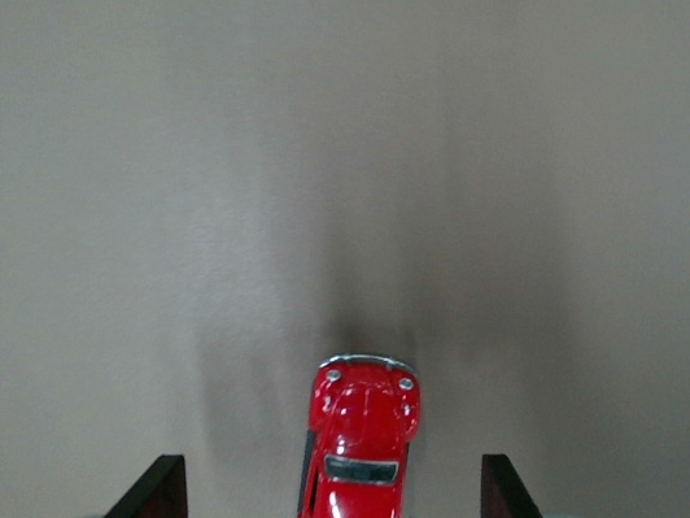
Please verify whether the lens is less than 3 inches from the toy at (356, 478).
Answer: No.
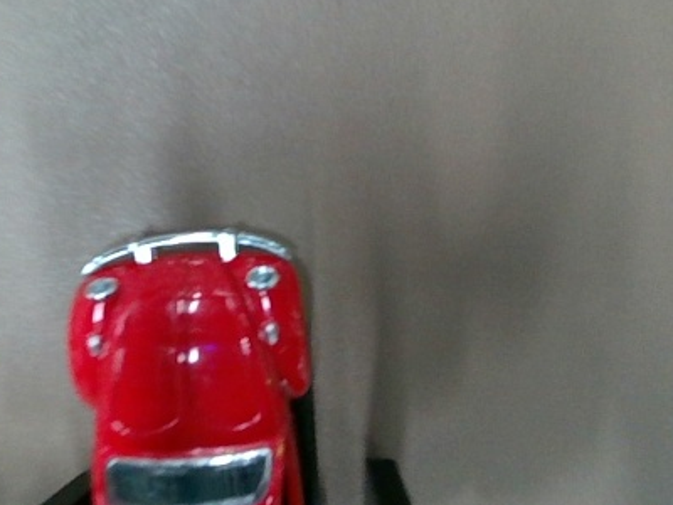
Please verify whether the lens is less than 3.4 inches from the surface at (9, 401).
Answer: No.
